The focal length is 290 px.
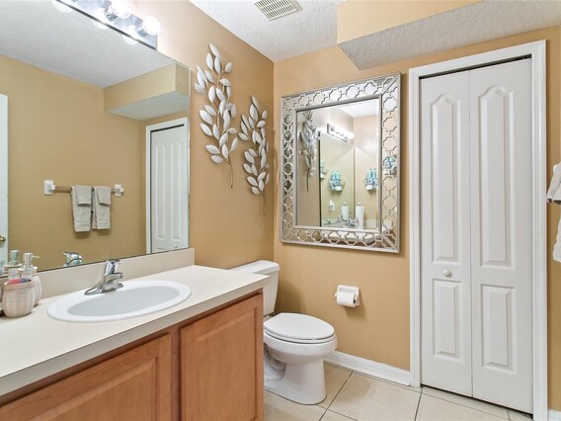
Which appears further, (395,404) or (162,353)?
(395,404)

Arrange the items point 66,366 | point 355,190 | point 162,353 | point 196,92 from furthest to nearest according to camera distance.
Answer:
1. point 355,190
2. point 196,92
3. point 162,353
4. point 66,366

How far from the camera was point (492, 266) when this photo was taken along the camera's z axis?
173 centimetres

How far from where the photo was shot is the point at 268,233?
249cm

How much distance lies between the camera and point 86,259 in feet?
4.36

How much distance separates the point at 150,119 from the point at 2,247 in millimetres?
872

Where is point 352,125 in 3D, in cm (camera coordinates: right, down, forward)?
(54, -65, 215)

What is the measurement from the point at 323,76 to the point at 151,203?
1631 millimetres

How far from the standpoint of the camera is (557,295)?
157 cm

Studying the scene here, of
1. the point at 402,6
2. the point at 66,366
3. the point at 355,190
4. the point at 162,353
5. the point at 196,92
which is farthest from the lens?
the point at 355,190

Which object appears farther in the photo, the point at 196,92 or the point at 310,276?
the point at 310,276

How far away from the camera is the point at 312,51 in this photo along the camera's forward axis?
2.33m

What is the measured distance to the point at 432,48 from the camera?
1.80 meters

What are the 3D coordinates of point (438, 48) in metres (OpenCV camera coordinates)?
(1.00, -1.02, 1.80)

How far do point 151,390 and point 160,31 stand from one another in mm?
1763

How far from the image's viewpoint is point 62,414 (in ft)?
2.42

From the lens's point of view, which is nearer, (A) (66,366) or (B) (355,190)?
(A) (66,366)

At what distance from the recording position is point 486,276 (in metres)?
1.74

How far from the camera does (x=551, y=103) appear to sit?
1582 mm

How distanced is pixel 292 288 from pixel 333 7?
2068mm

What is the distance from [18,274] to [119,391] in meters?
0.60

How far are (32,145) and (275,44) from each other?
1781 millimetres

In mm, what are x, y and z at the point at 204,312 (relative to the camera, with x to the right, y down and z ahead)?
(-302, 409, 1148)
